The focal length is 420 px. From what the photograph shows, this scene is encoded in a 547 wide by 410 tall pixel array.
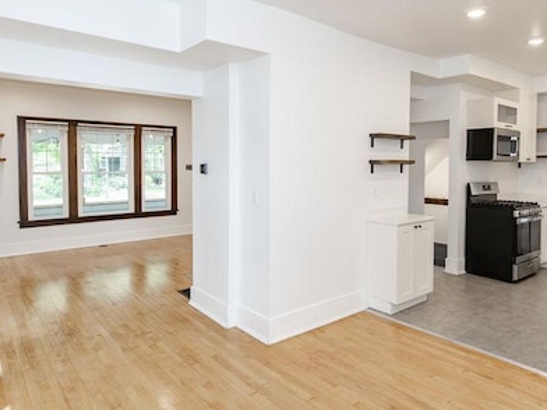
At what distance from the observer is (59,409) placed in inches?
107

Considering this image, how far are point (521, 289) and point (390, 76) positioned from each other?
9.51 feet

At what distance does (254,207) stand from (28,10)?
208cm

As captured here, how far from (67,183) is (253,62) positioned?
487cm

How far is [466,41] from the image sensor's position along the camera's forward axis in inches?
155

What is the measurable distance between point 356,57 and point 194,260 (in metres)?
2.62

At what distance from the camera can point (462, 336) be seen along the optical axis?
11.4ft

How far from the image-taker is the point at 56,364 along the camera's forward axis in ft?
10.8

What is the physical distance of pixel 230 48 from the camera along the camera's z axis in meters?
3.21

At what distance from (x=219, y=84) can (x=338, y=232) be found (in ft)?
5.83

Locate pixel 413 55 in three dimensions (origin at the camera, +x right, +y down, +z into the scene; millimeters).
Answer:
(1567, -1676, 4396)

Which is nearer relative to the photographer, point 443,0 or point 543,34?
point 443,0

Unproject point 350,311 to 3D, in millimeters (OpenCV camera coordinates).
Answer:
(764, 1026, 4063)

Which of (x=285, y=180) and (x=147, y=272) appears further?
(x=147, y=272)

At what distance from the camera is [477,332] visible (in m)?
3.53

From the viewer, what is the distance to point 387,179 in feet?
14.2

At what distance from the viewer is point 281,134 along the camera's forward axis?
345 cm

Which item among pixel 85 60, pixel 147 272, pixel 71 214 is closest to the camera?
pixel 85 60

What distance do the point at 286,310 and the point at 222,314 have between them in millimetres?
671

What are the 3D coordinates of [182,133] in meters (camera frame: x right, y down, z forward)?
(-1.73, -1.41, 8.19)

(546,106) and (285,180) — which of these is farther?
(546,106)

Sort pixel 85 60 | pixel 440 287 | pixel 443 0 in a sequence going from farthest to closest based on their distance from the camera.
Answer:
1. pixel 440 287
2. pixel 85 60
3. pixel 443 0

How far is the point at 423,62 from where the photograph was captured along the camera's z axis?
14.8ft
